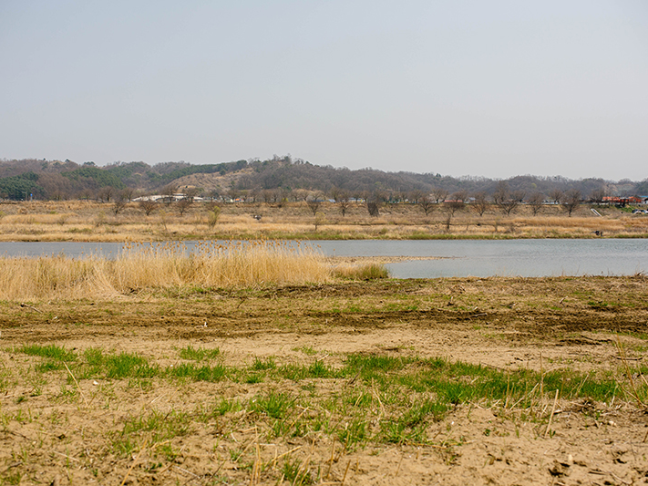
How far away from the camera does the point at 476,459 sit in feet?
12.8

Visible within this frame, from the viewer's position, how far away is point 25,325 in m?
9.18

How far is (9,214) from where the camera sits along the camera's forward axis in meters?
75.6

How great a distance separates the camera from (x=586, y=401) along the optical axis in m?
5.10

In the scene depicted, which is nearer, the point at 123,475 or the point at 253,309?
the point at 123,475

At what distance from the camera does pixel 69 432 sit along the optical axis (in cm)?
416

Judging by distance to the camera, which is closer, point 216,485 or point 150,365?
point 216,485

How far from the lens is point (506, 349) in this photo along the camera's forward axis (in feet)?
25.1

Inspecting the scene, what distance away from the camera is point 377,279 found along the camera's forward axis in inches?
728

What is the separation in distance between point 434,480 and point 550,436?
1.42 m

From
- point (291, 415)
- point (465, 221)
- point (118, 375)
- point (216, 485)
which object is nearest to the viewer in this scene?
point (216, 485)

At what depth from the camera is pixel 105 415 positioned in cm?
455

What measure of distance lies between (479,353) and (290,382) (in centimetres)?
332

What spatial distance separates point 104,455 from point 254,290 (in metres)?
11.0

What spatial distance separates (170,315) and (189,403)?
20.1ft

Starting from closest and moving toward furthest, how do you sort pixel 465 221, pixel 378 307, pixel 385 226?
pixel 378 307
pixel 385 226
pixel 465 221

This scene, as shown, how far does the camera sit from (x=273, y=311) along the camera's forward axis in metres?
11.3

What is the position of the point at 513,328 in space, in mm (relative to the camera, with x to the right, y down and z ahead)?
(3760, 1702, 9369)

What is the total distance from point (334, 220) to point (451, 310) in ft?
218

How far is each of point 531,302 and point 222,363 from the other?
8.98 m

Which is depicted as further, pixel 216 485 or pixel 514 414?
pixel 514 414

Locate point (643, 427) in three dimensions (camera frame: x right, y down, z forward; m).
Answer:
(3.02, 1.74, 4.48)

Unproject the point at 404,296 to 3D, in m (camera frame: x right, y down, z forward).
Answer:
(2.33, 1.57, 13.69)
